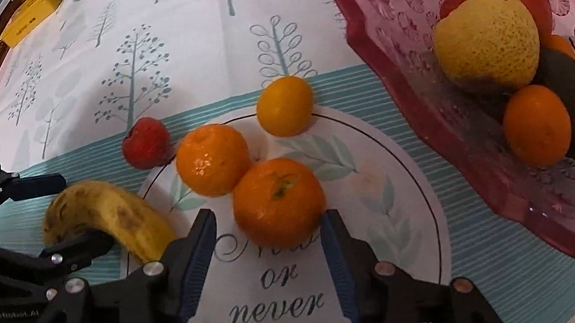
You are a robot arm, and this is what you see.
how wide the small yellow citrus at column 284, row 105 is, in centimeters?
3.2 cm

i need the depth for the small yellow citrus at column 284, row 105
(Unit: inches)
5.8 in

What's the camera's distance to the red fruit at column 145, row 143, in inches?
6.2 in

